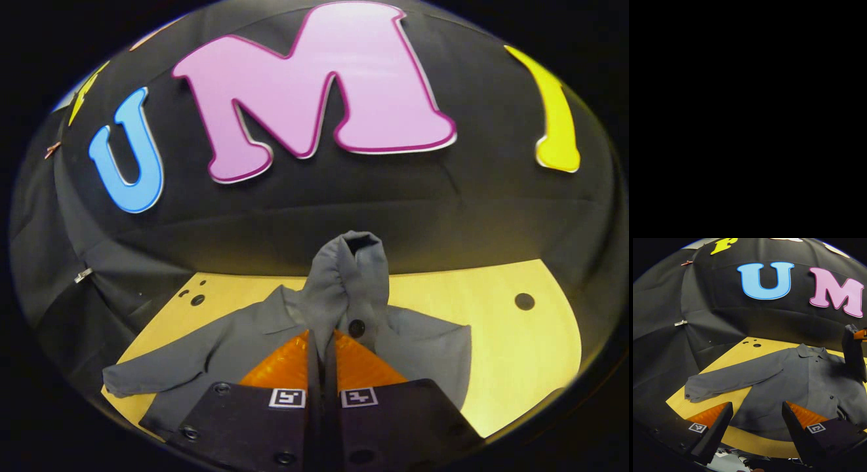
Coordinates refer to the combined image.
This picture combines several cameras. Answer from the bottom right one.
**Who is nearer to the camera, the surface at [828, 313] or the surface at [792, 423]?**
The surface at [792, 423].

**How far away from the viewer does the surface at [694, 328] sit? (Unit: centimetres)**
68.6cm.

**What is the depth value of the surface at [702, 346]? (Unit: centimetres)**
77.4cm.

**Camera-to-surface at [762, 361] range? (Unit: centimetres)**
49.9cm.

